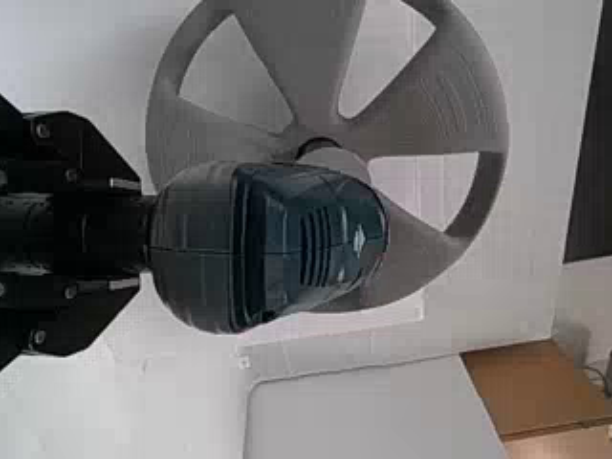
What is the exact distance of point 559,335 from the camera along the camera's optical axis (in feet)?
4.56

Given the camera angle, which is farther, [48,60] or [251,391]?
[251,391]

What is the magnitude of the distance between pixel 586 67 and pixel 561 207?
0.35 meters

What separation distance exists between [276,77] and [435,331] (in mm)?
1115

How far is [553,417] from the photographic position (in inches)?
42.96

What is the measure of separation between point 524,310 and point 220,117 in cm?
122.4

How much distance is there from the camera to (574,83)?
38.39 inches

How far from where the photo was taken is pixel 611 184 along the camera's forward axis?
3.736 feet

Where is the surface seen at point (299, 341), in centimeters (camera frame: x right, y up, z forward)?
(-2.0, -33.4, 122.8)

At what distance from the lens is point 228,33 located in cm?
37.3

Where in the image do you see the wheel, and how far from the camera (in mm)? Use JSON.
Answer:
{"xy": [435, 106], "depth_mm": 295}

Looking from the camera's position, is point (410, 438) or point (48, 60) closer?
point (48, 60)

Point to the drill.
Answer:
[303, 245]

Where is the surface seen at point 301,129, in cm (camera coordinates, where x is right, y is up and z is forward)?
(-0.4, 8.2, 33.6)

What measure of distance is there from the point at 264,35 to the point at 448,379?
1197 mm

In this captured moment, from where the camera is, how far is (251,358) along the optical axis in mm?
1243

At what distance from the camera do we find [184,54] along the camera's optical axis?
316 millimetres

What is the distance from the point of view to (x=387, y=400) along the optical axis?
1202 mm

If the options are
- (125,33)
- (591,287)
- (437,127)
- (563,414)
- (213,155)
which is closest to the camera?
(437,127)
